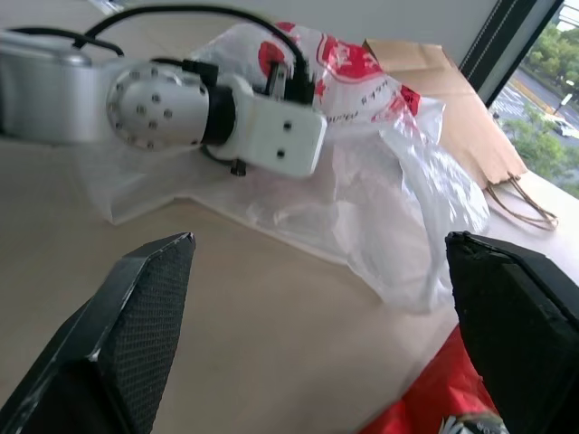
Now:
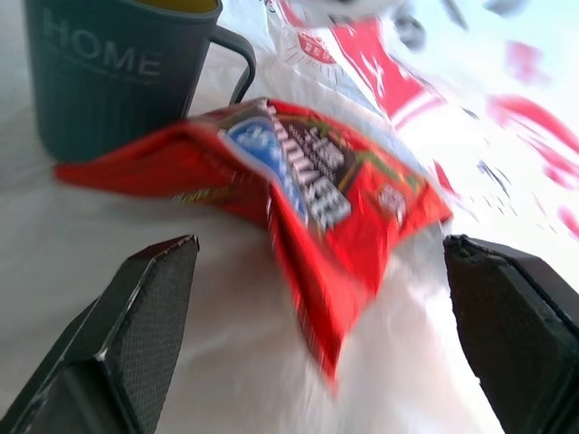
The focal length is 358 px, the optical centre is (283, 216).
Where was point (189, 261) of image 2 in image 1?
on the gripper
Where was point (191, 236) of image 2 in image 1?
on the gripper
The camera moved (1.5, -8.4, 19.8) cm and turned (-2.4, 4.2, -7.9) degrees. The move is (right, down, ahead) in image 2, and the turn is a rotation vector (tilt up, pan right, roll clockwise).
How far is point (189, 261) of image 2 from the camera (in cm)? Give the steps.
In image 1: it moves with the camera, so can't triangulate
Depth by eye ~ 9.7 cm
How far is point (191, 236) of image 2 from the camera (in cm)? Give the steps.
In image 1: it moves with the camera, so can't triangulate
Depth by eye ~ 9.8 cm
